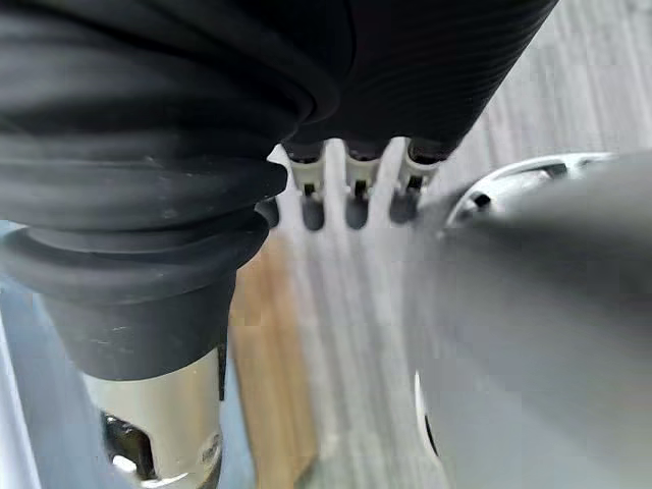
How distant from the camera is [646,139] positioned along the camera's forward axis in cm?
39.7

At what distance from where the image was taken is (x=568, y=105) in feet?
1.410

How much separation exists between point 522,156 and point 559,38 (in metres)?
0.167

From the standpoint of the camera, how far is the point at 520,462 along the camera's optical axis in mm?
134

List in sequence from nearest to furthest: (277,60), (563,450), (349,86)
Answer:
(277,60)
(349,86)
(563,450)

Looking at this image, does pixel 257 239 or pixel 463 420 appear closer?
pixel 257 239

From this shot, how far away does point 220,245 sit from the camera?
0.211 feet

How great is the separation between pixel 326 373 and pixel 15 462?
0.478m

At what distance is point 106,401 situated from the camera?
6.7 centimetres

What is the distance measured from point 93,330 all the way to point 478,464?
177 millimetres

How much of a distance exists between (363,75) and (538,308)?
16.0cm

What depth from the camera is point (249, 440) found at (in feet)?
1.869

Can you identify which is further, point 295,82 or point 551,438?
point 551,438

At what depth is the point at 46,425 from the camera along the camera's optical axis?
0.298 m

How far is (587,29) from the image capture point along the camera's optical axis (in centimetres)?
41.1

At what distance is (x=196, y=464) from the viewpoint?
0.095 meters

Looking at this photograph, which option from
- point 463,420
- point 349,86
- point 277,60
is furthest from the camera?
point 463,420

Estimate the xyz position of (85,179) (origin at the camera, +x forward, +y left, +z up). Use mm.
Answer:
(46, 35, 12)

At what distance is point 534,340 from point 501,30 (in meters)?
0.148

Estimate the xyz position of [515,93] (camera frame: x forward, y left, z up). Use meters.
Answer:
(0.455, -0.294, 0.246)

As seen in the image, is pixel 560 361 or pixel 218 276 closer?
pixel 218 276

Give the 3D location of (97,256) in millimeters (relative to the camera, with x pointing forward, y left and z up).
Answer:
(53, 38, 0)
